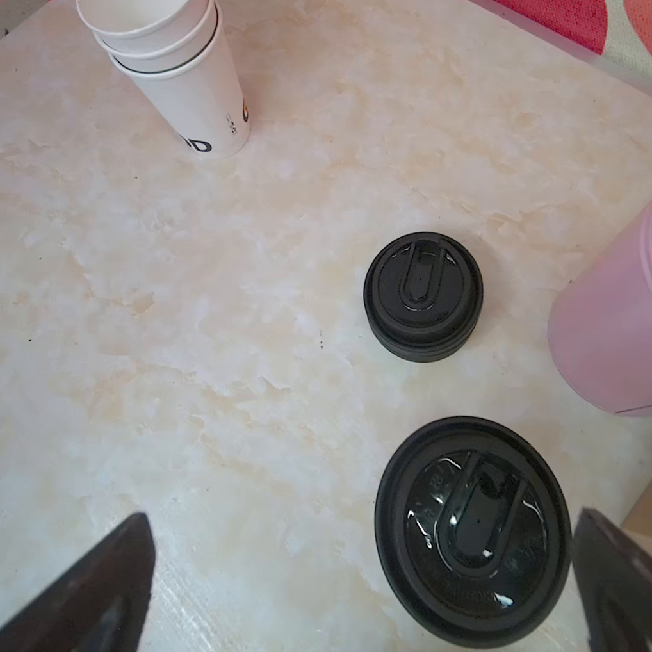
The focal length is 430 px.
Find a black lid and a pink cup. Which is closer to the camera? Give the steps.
Black lid: pixel (425, 282), depth ≈ 30.8 cm
Pink cup: pixel (647, 353), depth ≈ 22.6 cm
Depths: 22.6 < 30.8
Closer to the camera: pink cup
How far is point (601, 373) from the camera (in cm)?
27.7
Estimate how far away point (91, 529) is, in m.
0.32
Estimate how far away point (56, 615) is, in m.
0.07
